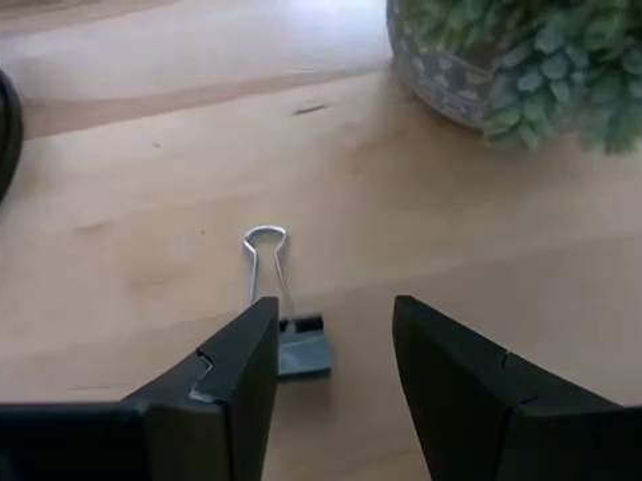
Is the small black binder clip at pixel 300,350 positioned to the left or right of the gripper in this frame?
Left, I think.
Is the potted plant at pixel 543,67 positioned to the left or right of the gripper in this frame?
Right, I think.
How far ahead along the tool axis is the small black binder clip at pixel 300,350 from the TCP?
2.1 cm forward.
Work out how far the potted plant at pixel 543,67 is from the camera's viewpoint.
It's roughly 9.8 cm from the lens.
